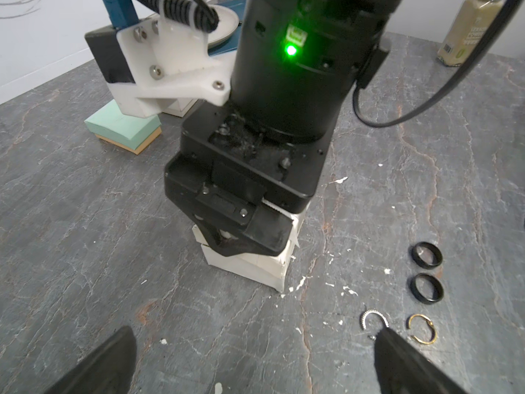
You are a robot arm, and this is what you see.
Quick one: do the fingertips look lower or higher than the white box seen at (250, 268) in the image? In the image, the fingertips appear lower than the white box seen at (250, 268).
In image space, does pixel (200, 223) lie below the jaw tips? No.
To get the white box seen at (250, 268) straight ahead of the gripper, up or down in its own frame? It's down.
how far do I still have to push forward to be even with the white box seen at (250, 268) The white box seen at (250, 268): 3.7 in.
